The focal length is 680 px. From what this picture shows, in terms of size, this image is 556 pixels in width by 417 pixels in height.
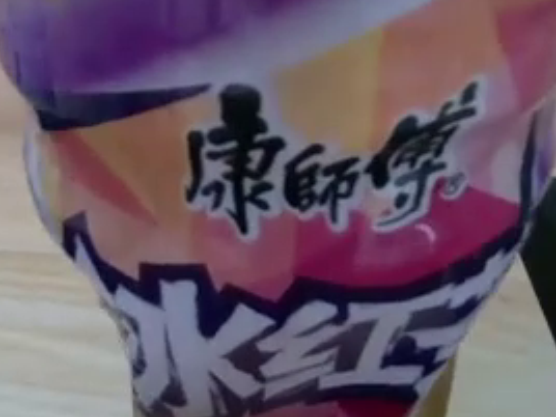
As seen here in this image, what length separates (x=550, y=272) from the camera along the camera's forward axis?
11.0 cm

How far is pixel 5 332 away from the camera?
0.764ft

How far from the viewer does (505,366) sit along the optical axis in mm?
224

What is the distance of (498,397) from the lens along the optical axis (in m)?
0.214

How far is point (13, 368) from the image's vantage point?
220 millimetres

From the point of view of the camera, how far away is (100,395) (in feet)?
0.695

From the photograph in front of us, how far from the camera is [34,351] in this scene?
0.741ft

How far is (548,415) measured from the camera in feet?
0.687

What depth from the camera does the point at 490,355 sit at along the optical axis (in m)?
0.227
